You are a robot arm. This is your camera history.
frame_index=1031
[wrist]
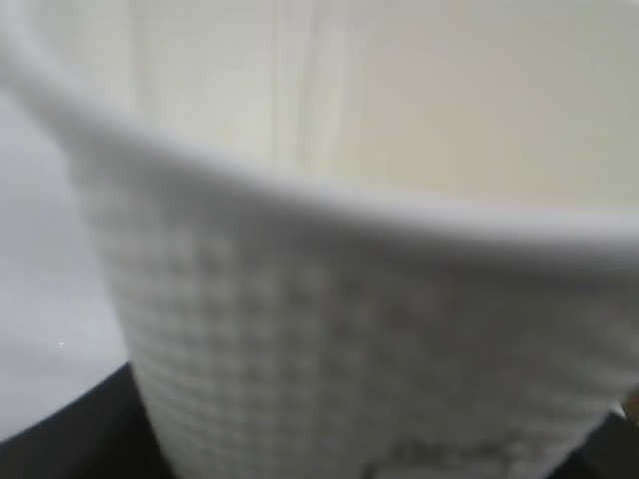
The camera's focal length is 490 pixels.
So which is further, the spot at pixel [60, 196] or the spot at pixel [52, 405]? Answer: the spot at pixel [60, 196]
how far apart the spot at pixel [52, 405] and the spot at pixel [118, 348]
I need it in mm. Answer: 37mm
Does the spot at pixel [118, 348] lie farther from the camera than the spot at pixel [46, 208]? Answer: no
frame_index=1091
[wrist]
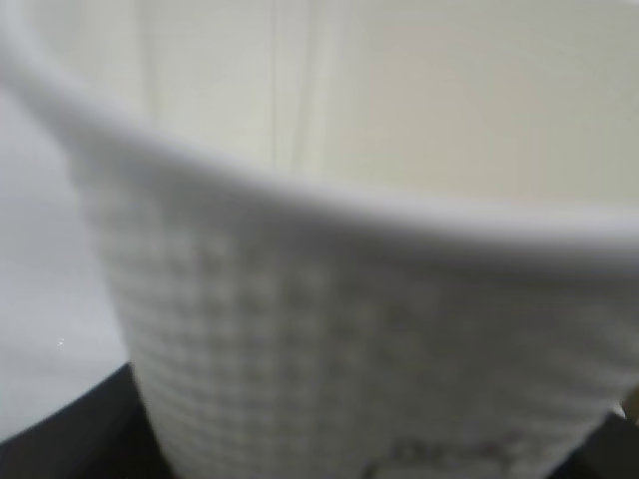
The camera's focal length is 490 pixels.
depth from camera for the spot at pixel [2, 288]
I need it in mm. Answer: 239mm
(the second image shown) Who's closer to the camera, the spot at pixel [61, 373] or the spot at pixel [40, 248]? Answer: the spot at pixel [61, 373]
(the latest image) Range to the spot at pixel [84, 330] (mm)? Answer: 229mm
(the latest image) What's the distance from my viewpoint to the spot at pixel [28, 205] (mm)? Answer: 297mm
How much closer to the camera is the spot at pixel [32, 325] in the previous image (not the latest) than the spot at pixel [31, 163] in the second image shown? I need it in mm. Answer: 111mm
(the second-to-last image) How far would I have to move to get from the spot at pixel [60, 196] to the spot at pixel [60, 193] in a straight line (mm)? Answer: 4mm
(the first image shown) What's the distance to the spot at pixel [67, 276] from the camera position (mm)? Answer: 254mm
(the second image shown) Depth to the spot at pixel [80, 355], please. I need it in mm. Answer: 217mm
